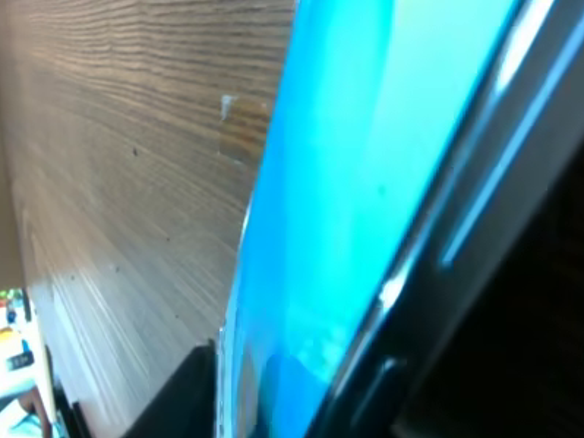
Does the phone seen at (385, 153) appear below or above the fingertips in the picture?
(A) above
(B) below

(A)

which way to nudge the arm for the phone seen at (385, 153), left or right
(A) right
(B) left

(A)

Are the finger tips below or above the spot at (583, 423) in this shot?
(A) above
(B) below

(A)

